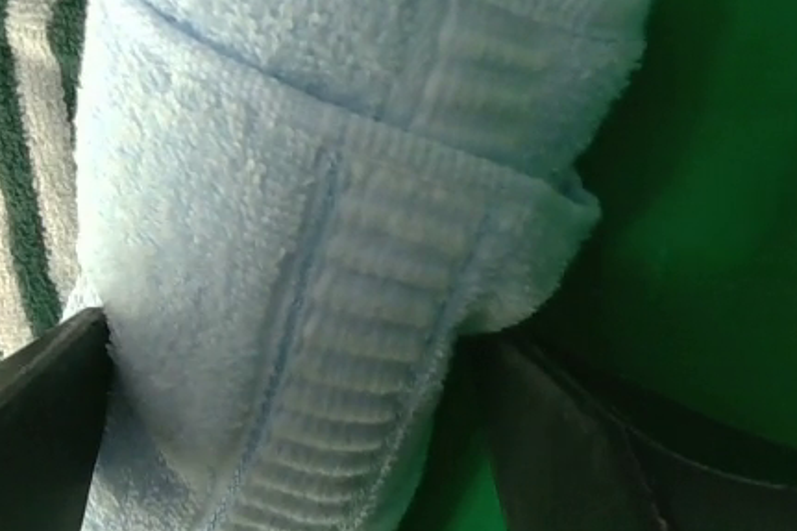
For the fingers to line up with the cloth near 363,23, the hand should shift 10 millimetres right.
